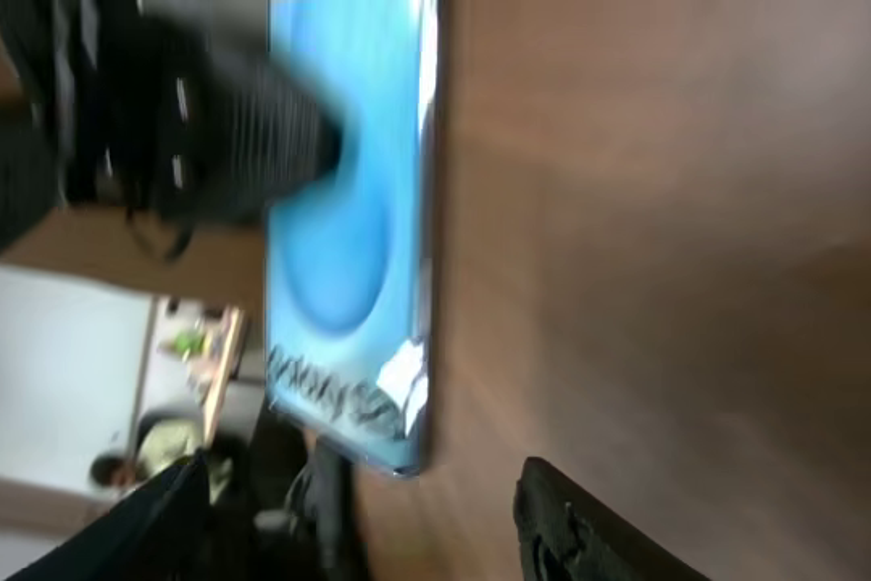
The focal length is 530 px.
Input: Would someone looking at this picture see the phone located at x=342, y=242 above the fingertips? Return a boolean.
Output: true
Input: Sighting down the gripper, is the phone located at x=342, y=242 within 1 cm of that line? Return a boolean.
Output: false
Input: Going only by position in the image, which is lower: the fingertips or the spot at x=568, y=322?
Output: the fingertips
